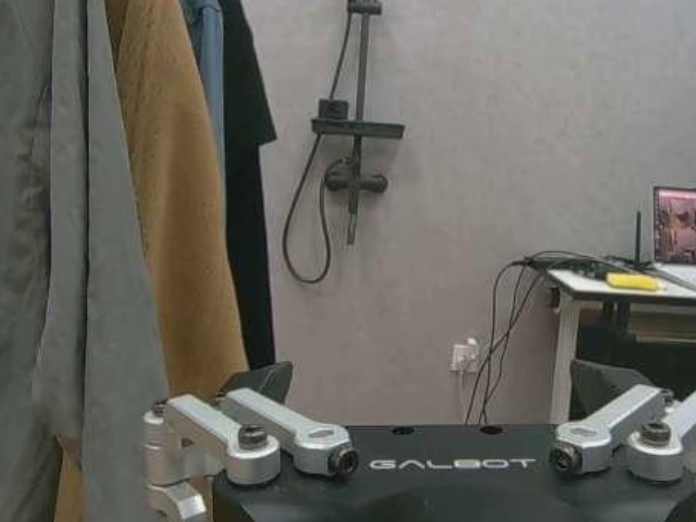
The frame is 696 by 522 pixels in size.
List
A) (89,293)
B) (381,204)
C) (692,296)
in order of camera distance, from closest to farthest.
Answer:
(89,293) → (692,296) → (381,204)

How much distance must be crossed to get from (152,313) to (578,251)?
67.34 inches

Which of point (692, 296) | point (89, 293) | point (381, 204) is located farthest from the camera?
point (381, 204)

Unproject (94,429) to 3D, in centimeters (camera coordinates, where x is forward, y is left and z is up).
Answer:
(40.0, 15.9, -10.6)

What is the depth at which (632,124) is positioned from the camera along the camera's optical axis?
1822 millimetres

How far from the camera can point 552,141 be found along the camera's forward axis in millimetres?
1846

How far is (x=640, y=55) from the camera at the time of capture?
1.787 meters

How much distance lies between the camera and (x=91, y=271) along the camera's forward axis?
0.407 m

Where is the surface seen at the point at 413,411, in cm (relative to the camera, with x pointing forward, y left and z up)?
(201.1, -22.1, -49.6)

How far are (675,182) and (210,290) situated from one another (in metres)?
1.790

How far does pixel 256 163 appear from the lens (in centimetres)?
72.3

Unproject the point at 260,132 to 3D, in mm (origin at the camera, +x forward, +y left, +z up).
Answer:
(715, 101, 151)

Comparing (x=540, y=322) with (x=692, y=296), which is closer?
(x=692, y=296)

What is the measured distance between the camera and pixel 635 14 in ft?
5.801

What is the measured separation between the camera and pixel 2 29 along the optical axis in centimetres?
43.1

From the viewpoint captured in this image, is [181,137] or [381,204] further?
[381,204]

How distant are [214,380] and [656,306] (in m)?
1.317

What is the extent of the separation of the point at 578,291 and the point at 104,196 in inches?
48.46

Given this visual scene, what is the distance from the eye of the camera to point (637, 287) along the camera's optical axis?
143.3cm

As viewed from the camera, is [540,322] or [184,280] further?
[540,322]

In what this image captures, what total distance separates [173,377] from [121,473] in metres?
0.106

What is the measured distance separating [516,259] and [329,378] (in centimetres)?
72.3

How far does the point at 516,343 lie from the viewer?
193.1 cm
